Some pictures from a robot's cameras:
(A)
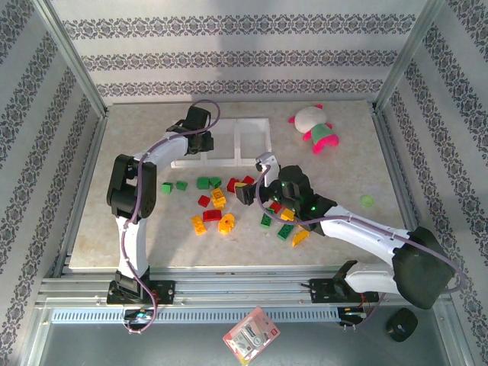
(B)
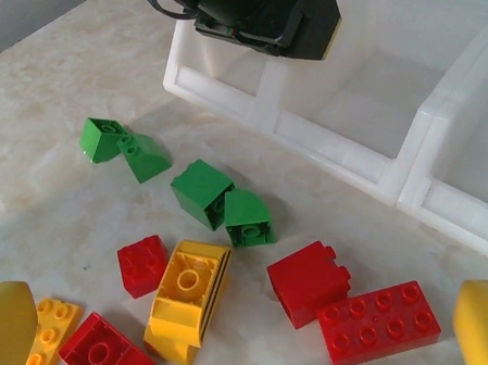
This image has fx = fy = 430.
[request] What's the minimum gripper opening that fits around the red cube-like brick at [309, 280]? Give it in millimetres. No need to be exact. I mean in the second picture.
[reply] About 42 mm.
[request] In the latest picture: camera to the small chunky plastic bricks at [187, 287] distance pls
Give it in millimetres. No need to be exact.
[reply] Estimated at 259 mm.
